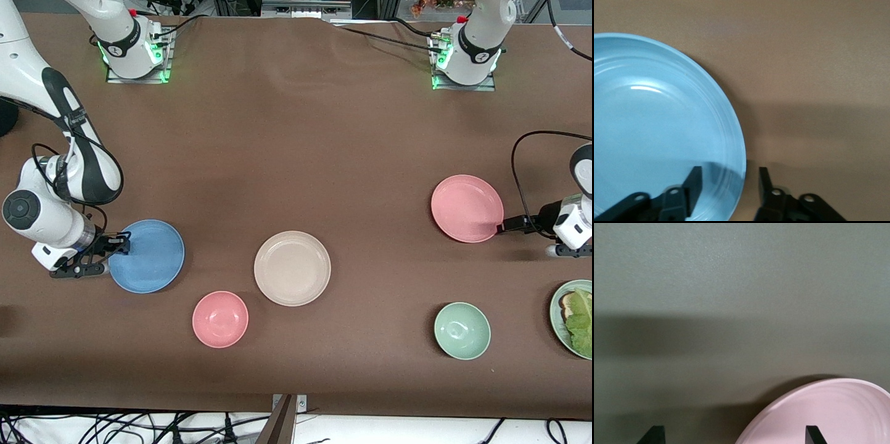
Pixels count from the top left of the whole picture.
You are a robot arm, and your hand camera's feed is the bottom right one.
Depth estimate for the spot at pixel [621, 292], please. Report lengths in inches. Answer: 6.3 inches
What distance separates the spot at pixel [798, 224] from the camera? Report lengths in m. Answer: 0.186 metres
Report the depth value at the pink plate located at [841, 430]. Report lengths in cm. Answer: 23.0 centimetres
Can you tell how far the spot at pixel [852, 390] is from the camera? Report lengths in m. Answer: 0.212 metres
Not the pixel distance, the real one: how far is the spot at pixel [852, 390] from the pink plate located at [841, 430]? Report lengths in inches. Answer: 1.9 inches
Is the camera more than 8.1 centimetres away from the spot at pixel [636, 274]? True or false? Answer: True
